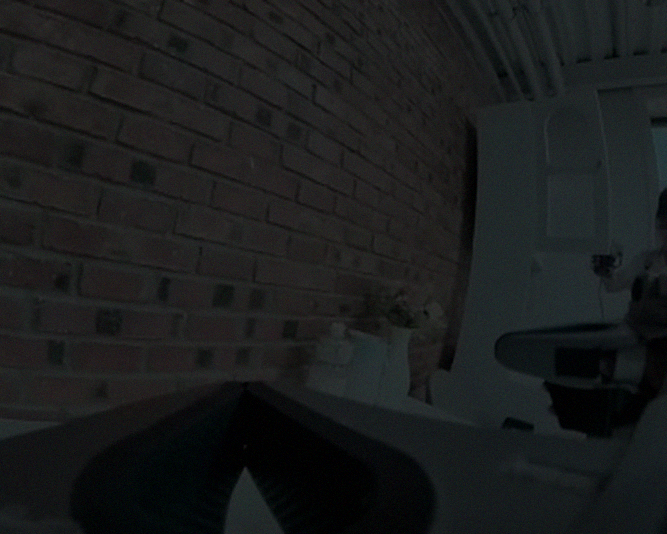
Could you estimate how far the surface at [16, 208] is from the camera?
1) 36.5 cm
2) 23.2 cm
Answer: 2
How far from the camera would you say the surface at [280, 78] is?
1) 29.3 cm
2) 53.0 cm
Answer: 2
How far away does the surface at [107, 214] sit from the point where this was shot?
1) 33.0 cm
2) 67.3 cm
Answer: 1
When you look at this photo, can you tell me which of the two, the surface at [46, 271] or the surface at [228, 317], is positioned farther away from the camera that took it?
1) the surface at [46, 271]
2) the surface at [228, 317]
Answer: 2
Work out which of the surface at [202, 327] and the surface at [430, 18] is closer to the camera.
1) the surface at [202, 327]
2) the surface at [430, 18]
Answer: 1
